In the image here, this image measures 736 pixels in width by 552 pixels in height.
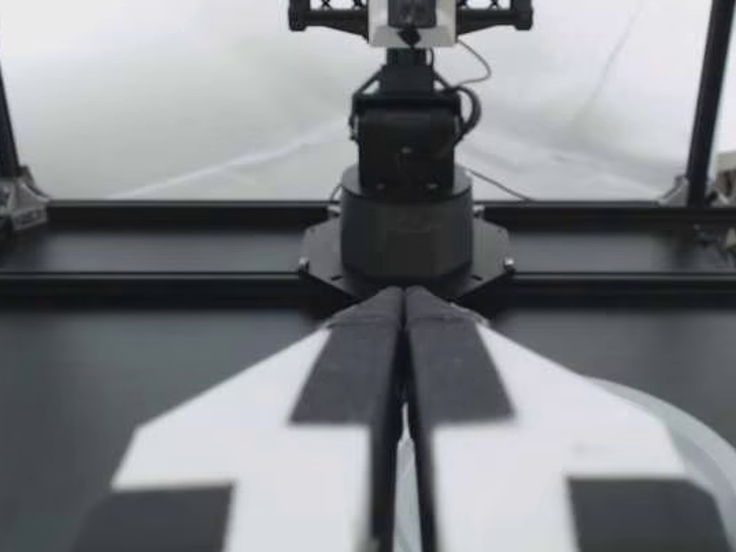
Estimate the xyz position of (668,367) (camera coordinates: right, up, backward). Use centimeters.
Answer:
(23.9, -7.4, -68.7)

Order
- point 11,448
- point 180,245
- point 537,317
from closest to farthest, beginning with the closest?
point 11,448 < point 537,317 < point 180,245

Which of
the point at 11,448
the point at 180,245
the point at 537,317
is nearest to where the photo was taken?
the point at 11,448

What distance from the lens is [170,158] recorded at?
1.03 metres

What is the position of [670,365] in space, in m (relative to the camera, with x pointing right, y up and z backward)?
(0.243, -0.072, -0.692)

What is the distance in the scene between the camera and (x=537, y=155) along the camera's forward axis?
105.4cm

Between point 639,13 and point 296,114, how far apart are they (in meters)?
0.41

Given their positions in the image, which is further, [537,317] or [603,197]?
[603,197]

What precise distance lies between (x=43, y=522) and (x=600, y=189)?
70.6 cm

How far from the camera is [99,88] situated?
97.9 centimetres

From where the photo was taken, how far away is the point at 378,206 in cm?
75.0

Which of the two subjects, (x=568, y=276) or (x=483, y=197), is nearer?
(x=568, y=276)

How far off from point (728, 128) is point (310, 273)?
0.66m

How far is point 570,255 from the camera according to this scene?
0.87m

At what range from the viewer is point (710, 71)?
879mm

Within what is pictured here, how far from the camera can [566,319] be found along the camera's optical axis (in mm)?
756

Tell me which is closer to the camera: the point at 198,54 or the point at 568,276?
the point at 568,276

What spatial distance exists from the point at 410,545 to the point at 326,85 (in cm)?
64.9

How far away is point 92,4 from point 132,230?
0.24m

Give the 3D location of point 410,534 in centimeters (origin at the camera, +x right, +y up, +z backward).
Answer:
(2.6, -15.6, -52.8)

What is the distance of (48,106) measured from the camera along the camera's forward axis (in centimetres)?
97.4

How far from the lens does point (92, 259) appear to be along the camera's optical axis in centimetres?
88.5

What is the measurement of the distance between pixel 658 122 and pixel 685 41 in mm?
95
